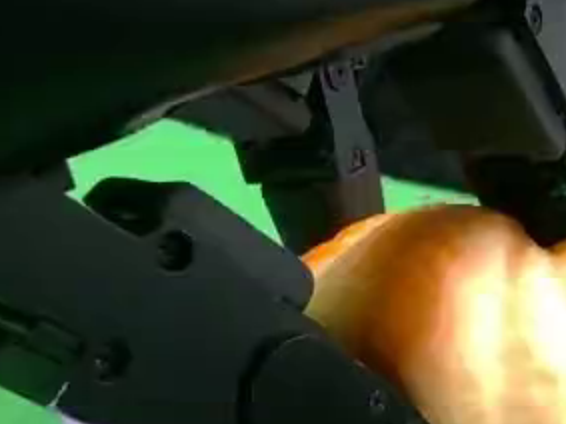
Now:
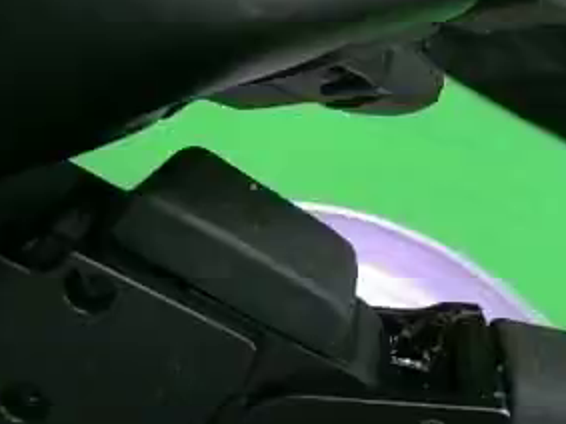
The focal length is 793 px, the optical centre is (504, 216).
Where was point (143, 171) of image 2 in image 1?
hidden
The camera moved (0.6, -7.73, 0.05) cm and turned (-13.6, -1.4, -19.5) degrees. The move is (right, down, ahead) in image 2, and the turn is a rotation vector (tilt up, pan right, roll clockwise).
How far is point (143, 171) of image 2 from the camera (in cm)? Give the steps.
In image 1: hidden, so can't triangulate
Depth by eye ≈ 26.9 cm
